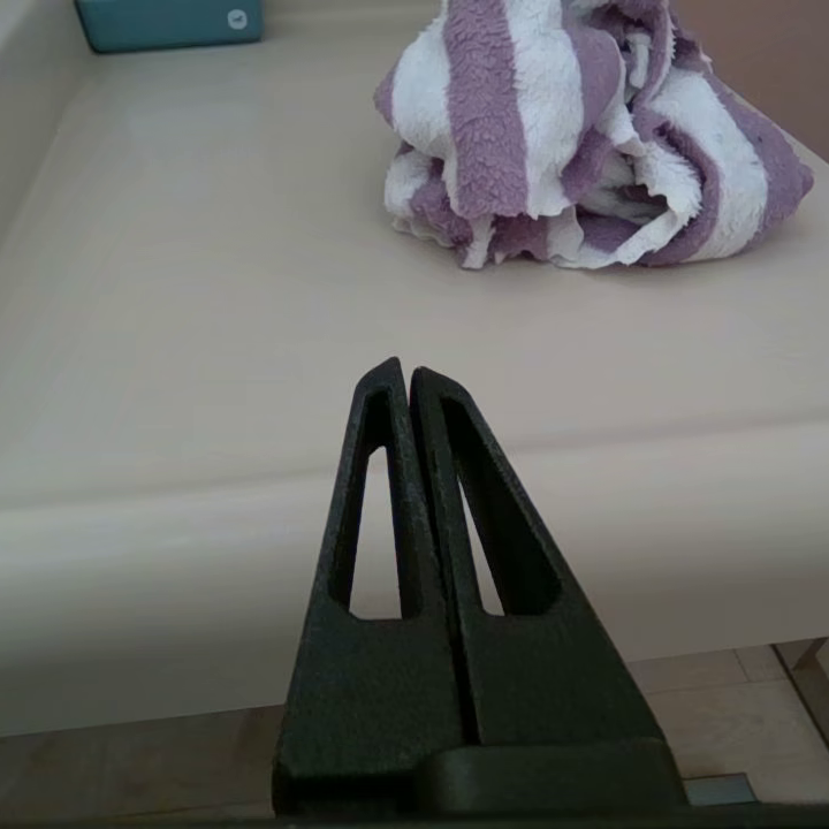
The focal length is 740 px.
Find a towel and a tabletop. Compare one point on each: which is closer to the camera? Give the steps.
Towel: at (576, 139), depth ≈ 24.1 cm
Tabletop: at (196, 287), depth ≈ 27.1 cm
Depths: 24.1 < 27.1
Closer to the camera: towel
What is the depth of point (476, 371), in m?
0.232
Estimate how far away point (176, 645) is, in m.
0.192
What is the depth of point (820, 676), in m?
0.933
